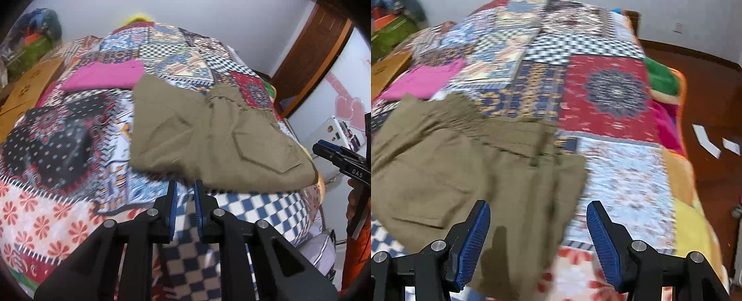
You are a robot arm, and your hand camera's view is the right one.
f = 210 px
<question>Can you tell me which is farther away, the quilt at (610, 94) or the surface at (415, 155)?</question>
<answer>quilt at (610, 94)</answer>
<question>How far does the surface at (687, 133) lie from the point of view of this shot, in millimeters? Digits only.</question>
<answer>983</answer>
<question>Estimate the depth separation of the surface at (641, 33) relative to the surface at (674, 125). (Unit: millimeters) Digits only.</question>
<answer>1057</answer>
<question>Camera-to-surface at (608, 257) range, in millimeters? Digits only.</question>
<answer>77</answer>
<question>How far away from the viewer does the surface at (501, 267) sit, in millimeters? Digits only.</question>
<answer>145</answer>
